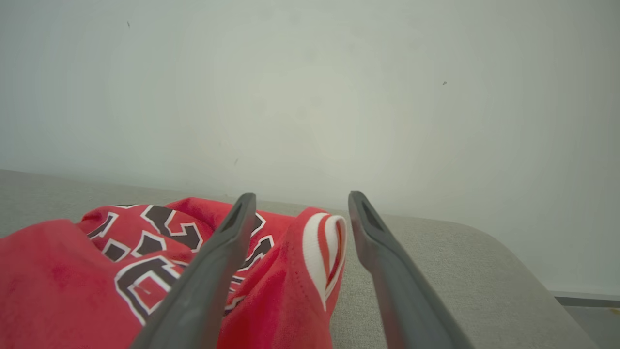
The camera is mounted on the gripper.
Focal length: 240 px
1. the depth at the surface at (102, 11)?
about 39.6 centimetres
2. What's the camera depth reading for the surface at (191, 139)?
about 48.9 centimetres
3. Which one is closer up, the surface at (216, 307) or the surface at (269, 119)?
the surface at (216, 307)
